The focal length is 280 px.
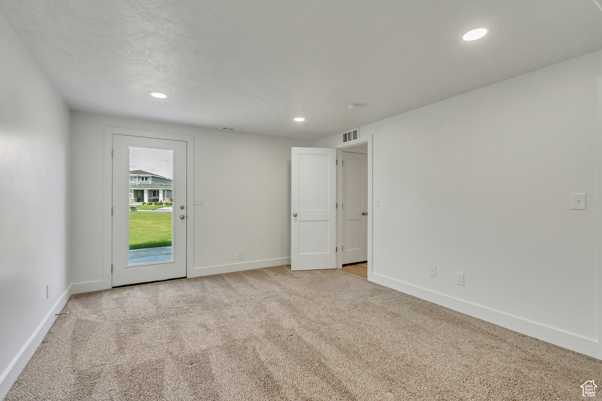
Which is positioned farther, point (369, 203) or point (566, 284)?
point (369, 203)

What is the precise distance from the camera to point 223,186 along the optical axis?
4.47 m

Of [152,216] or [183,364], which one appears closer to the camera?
[183,364]

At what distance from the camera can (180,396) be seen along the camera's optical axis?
1.65 meters

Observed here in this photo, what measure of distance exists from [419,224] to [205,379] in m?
2.70

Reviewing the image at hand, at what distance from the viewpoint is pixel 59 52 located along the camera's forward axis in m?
2.07

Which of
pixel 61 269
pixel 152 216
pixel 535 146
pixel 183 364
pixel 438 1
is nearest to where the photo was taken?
pixel 438 1

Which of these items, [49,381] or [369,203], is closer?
[49,381]

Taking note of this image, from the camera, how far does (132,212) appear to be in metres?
3.82

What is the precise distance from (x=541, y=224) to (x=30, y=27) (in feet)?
13.1

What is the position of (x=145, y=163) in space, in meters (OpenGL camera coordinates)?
(-2.21, 0.53, -3.93)

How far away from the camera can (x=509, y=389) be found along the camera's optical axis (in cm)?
171

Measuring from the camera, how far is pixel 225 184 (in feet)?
14.7

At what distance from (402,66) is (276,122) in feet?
6.76

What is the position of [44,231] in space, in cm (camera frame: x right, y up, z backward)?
(-229, -28, -247)

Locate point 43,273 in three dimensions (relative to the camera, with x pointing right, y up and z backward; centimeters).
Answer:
(-227, -64, -244)

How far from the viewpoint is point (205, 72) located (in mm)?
2398

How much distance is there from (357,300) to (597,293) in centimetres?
199

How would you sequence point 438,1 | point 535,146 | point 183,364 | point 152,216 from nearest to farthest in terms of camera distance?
point 438,1
point 183,364
point 535,146
point 152,216

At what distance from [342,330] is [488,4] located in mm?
2543

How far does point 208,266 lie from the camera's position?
171 inches

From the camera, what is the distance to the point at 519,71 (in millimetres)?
2359

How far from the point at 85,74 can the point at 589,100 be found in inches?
161
